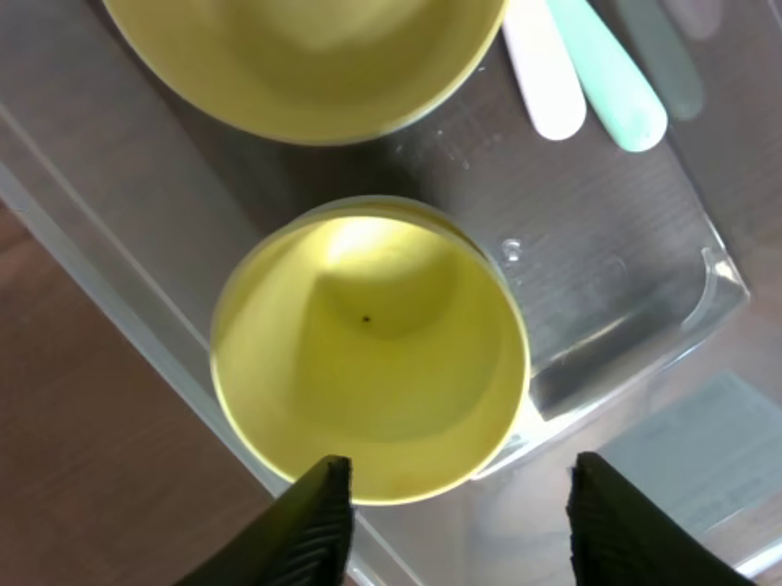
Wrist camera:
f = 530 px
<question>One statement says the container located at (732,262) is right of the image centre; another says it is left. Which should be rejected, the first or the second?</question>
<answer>the second</answer>
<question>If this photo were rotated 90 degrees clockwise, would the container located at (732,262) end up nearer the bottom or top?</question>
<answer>bottom</answer>
